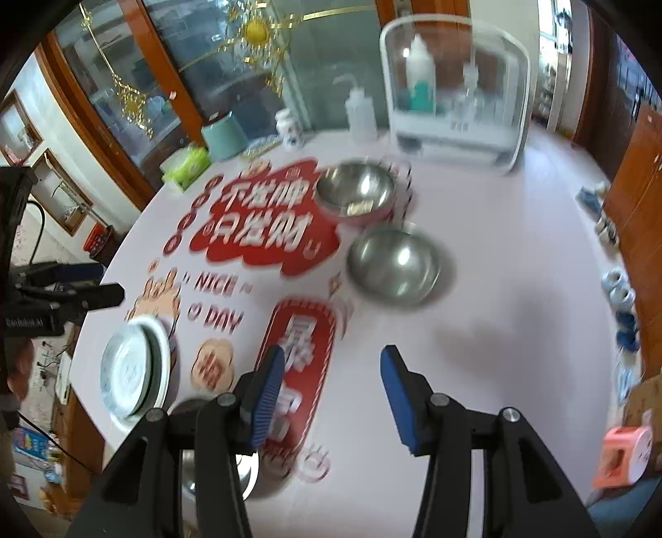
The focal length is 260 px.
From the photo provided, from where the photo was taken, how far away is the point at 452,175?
0.408 meters

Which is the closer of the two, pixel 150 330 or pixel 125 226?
pixel 150 330

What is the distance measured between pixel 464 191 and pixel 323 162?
29.8cm

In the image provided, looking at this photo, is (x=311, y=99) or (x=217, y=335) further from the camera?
(x=311, y=99)

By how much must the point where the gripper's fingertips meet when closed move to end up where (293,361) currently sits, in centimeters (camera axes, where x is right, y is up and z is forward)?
(-4.9, -5.9, 17.6)

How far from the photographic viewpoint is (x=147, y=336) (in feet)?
1.149

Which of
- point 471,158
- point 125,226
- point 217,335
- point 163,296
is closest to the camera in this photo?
point 217,335

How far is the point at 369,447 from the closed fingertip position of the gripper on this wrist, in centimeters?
18.2

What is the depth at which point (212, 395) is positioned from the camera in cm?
30.0

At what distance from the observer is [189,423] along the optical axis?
68mm

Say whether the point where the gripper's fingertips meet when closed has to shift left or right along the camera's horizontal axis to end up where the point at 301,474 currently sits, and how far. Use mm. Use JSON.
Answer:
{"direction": "left", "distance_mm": 37}

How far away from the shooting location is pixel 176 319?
0.380 metres

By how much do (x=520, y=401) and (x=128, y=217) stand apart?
2065 millimetres

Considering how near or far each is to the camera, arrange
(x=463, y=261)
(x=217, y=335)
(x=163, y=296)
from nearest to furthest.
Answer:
1. (x=463, y=261)
2. (x=217, y=335)
3. (x=163, y=296)

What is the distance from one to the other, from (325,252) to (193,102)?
71.7 centimetres

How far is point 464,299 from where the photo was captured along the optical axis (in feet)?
0.967

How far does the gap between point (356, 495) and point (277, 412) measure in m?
0.139

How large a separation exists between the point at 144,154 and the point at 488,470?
1.526 metres

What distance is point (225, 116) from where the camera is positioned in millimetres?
534

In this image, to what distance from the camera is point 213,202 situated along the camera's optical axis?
525 millimetres

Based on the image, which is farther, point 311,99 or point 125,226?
point 125,226

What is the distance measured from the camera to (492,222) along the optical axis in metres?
0.341

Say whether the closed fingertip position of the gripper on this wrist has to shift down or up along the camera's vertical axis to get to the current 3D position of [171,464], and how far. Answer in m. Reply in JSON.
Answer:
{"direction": "down", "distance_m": 0.020}

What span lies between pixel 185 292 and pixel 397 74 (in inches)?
20.99

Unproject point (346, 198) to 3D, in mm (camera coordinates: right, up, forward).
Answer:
(23, 135, 380)

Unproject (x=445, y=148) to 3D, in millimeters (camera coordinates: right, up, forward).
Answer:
(209, 252, 383)

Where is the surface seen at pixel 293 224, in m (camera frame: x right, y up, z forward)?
(-0.067, 0.105, 0.424)
